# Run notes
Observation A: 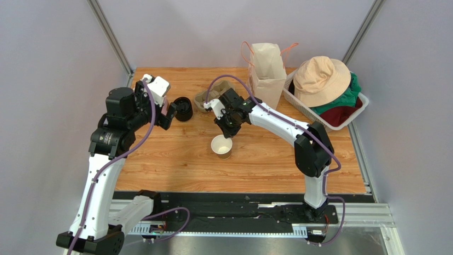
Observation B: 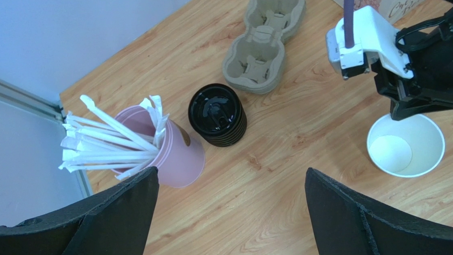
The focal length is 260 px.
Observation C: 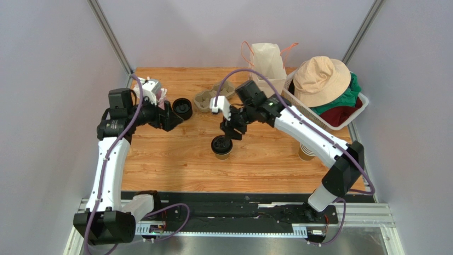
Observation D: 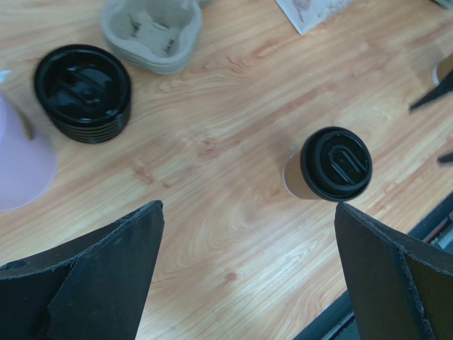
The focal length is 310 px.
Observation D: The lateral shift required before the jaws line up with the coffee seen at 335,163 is 0.09 metres right.
